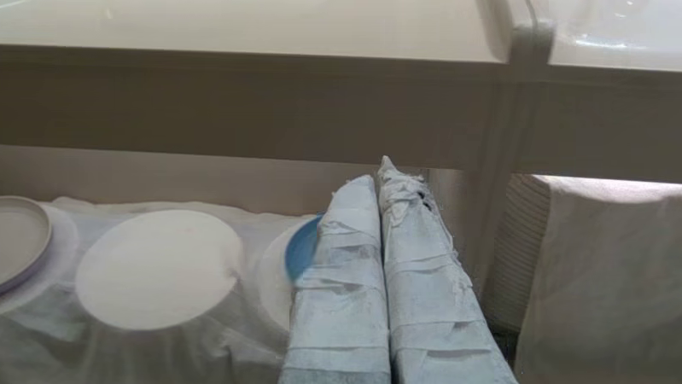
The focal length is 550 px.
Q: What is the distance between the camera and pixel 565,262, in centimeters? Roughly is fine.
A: approx. 65 centimeters
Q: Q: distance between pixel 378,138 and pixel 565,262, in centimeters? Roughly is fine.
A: approx. 33 centimeters
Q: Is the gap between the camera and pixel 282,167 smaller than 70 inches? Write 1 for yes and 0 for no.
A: 1
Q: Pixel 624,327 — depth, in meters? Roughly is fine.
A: approx. 0.70 meters
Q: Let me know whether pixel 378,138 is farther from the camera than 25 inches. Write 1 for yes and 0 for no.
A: 0
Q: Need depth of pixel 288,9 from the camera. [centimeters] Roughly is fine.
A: approx. 46 centimeters
